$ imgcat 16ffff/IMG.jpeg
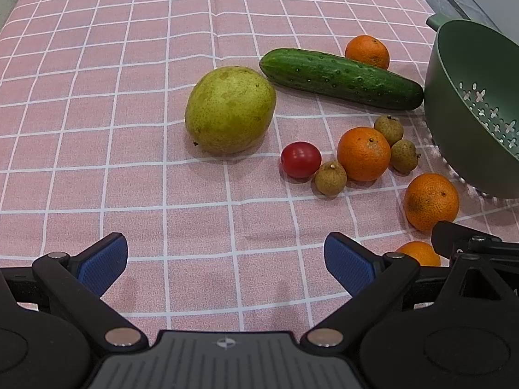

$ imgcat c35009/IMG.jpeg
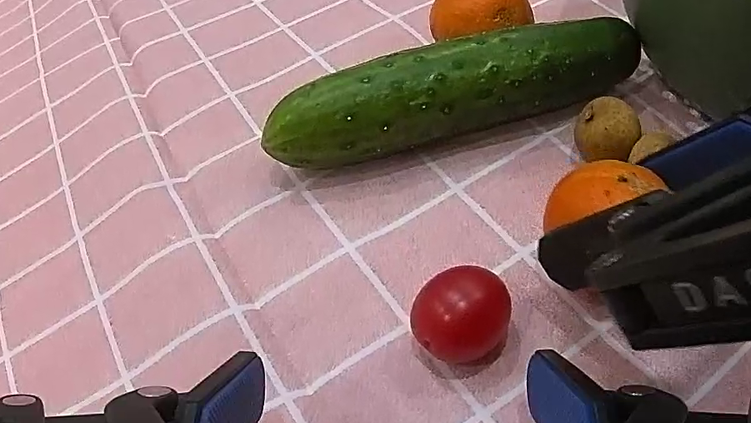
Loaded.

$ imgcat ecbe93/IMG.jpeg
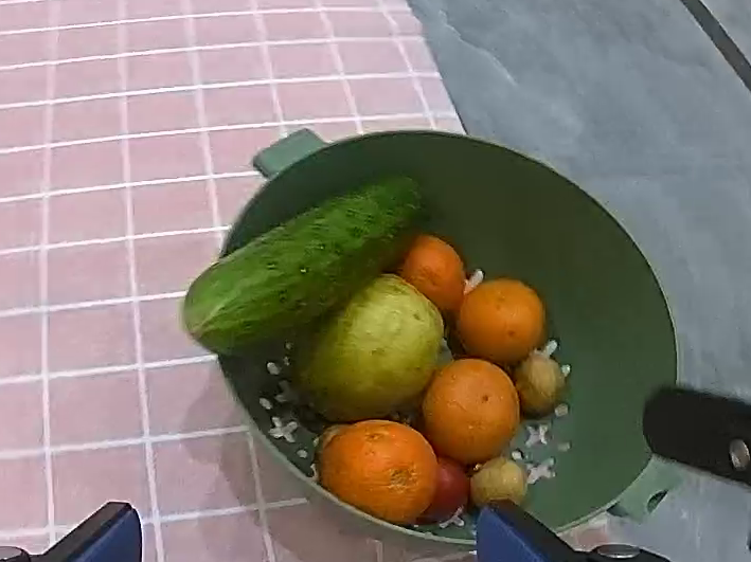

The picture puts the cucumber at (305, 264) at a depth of 30.5 cm.
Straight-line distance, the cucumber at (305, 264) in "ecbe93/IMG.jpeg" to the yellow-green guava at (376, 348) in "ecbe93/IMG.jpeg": 5.3 cm.
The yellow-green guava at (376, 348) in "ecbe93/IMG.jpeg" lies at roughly 33.4 cm from the camera.
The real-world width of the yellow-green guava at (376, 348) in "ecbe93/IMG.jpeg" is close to 7.1 cm.
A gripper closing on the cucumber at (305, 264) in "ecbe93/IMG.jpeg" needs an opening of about 4.4 cm.
